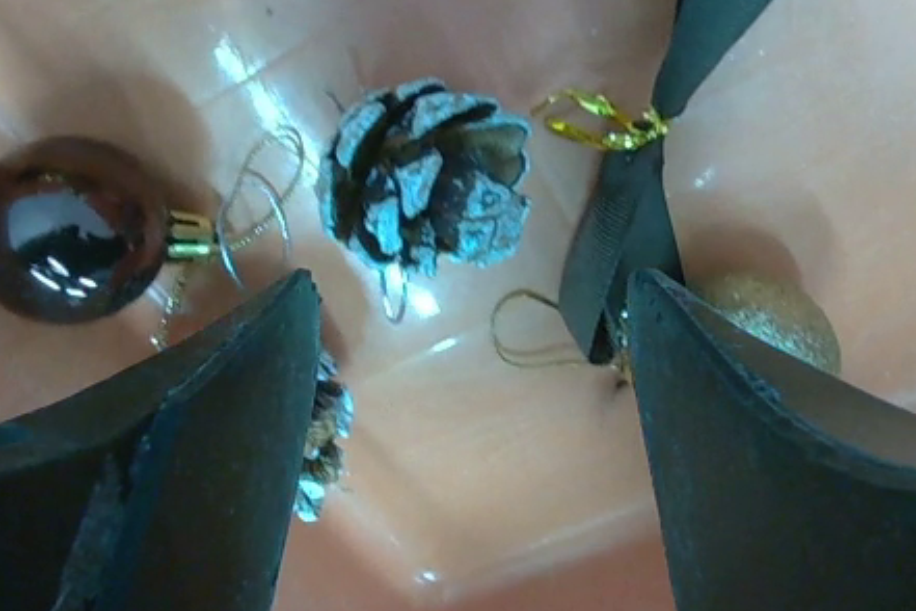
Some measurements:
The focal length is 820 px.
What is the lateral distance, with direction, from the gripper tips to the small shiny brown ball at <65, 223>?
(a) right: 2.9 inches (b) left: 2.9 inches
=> (b)
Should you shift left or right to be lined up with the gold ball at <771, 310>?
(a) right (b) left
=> (a)
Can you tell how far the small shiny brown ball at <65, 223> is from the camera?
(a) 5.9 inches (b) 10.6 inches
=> (a)
